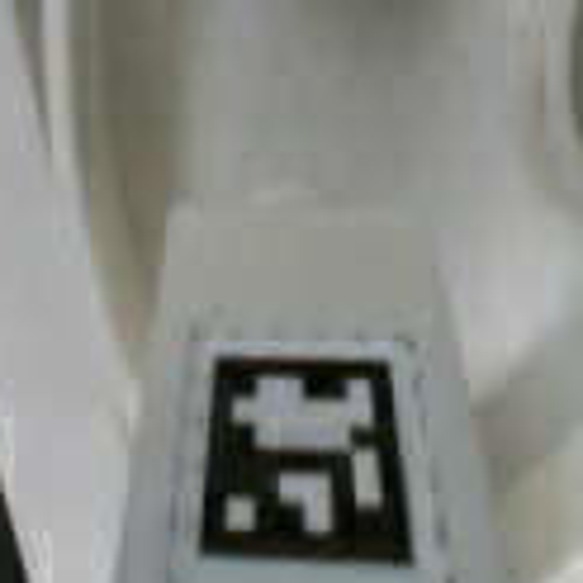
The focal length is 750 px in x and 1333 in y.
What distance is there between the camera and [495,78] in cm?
12.2

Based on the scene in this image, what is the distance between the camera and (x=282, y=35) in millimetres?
124

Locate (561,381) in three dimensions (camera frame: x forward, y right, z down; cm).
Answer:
(12.4, 4.4, 0.8)

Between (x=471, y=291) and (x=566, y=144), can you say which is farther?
(x=471, y=291)

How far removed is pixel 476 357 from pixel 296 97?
39 millimetres

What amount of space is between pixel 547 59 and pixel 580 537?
0.125ft

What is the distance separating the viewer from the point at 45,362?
11.3 centimetres

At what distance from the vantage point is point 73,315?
0.112m

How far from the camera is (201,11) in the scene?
0.122 metres

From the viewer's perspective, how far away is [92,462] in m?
0.114

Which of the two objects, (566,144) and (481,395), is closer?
(566,144)

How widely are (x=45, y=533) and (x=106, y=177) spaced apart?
33 millimetres

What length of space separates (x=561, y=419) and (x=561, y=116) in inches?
1.27

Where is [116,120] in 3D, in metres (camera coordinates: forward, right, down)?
(0.119, -0.028, -0.015)

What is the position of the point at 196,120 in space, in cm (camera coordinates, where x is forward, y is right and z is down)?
(12.4, -1.6, -1.6)

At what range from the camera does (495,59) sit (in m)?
0.122

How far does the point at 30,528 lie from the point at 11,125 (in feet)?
0.116

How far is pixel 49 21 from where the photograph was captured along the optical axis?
0.353 feet

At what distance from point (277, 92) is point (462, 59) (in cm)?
3.0

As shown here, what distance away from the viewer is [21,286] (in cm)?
11.2
